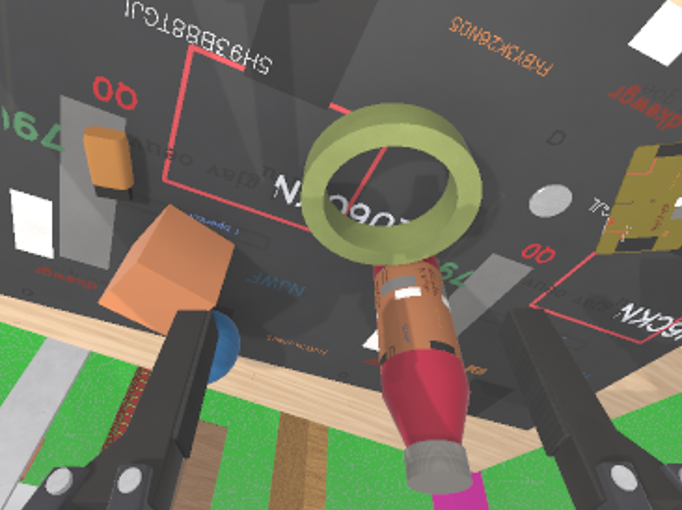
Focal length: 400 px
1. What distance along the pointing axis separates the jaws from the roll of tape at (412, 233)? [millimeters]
Roughly 113 mm
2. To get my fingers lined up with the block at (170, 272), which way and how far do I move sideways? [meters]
Left 0.102 m
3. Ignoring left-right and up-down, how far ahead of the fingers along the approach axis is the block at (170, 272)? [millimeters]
Roughly 84 mm
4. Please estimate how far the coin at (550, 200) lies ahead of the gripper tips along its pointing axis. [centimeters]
Roughly 12.0 cm
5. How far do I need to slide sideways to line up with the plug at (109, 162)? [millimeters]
Left 137 mm
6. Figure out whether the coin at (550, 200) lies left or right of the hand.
Right
